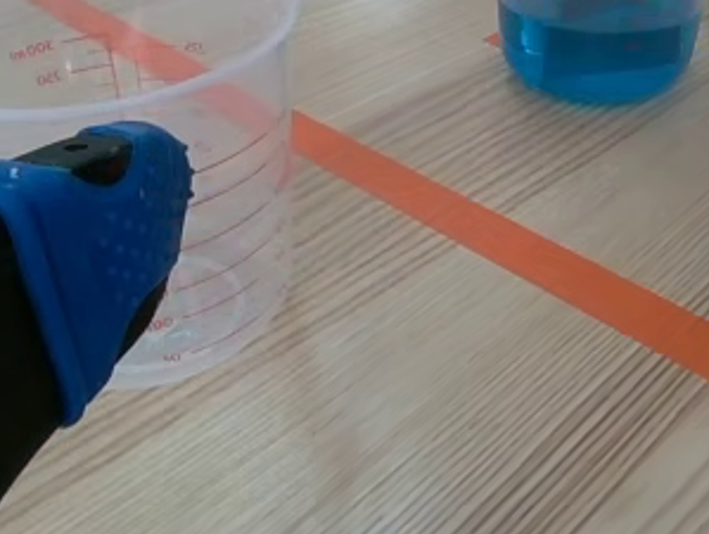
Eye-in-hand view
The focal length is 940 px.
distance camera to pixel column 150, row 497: 21.8 cm
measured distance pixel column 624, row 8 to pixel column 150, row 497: 21.7 cm
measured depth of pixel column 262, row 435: 23.0 cm
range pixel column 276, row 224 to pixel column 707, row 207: 14.5 cm
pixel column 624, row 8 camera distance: 31.0 cm
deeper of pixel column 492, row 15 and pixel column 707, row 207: pixel column 492, row 15
